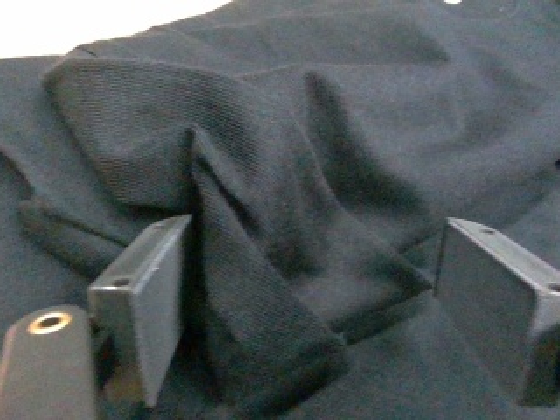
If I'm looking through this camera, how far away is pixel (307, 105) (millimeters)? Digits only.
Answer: 114
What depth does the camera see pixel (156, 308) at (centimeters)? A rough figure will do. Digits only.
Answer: 7
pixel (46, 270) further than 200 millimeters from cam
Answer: Nope.
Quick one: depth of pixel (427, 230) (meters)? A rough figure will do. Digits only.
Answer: 0.12
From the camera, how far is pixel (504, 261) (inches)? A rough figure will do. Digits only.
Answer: 3
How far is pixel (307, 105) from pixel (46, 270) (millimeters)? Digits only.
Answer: 82
